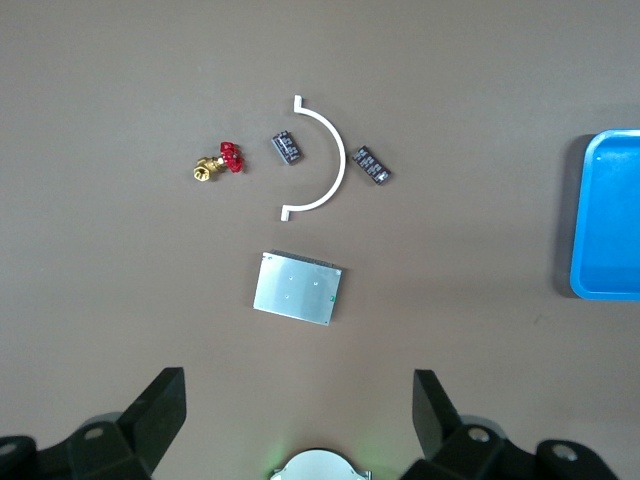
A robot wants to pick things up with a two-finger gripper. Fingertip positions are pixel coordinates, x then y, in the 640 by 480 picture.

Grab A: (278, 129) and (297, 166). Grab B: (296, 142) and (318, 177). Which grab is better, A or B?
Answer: A

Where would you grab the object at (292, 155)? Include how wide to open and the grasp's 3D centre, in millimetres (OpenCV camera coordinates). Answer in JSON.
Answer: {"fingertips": [[275, 156], [300, 140]], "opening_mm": 48, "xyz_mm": [-57, -156, 629]}

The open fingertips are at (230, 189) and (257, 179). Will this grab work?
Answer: No

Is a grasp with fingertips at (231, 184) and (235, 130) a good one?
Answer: Yes

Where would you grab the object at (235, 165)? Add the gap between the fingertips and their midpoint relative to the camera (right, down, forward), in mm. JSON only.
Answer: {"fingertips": [[231, 175], [237, 139]], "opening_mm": 58, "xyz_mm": [-144, -141, 630]}

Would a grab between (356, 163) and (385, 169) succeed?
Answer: No

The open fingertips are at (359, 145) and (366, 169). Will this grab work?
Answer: No

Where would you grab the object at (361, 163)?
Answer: [[360, 176], [381, 155]]

